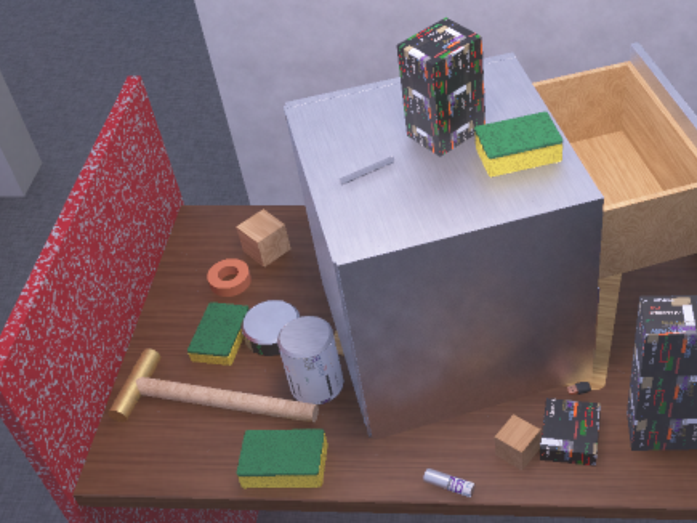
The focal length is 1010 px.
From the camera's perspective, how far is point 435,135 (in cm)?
120.9

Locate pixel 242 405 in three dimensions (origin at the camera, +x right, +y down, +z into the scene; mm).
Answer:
(-142, 196, 1401)

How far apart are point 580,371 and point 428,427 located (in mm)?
223

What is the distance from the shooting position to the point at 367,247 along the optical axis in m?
1.13

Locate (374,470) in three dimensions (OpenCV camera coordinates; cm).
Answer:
(3.4, 27.4, 131.9)

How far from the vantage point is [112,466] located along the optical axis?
1.39 m

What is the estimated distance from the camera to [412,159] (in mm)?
1230

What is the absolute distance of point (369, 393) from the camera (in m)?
1.28

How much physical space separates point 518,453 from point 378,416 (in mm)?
189

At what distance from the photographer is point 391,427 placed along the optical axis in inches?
52.87

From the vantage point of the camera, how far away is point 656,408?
1212mm

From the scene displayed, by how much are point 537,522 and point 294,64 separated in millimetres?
1057

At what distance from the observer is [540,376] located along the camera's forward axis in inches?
52.91

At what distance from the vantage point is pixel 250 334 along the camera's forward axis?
1.47m

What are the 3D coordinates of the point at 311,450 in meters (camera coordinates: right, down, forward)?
(-0.047, 0.244, 1.315)
